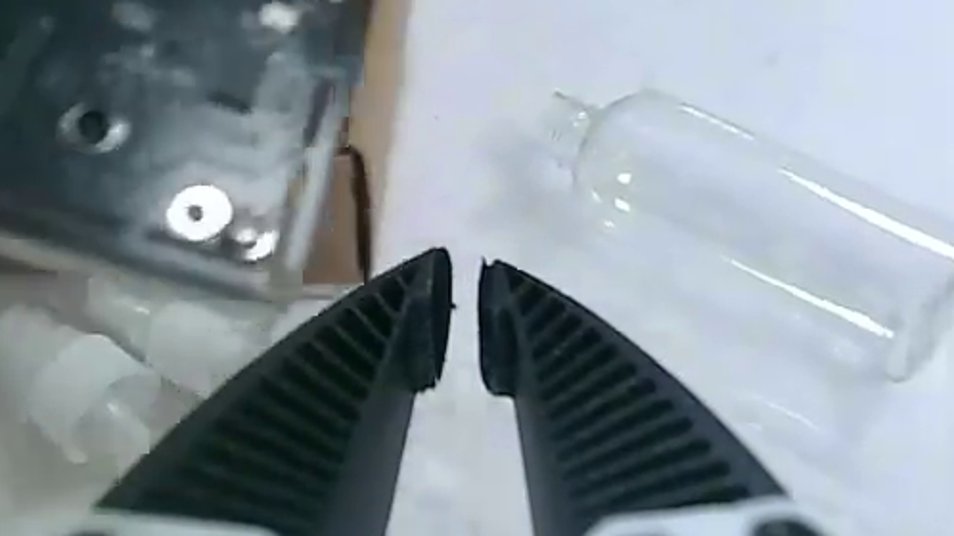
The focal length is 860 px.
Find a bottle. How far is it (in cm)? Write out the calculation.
Pixel: (799, 257)
Edge pixels: (550, 146), (946, 325)
Span in pixels = √((946 - 550)² + (325 - 146)²) = 435 px
True span ≈ 14.2 cm
Distance = focal length · true span / span in pixels = 860 · 14.2 / 435 = 28.1 cm
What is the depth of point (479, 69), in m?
0.339
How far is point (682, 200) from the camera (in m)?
0.301
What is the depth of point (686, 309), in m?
0.274
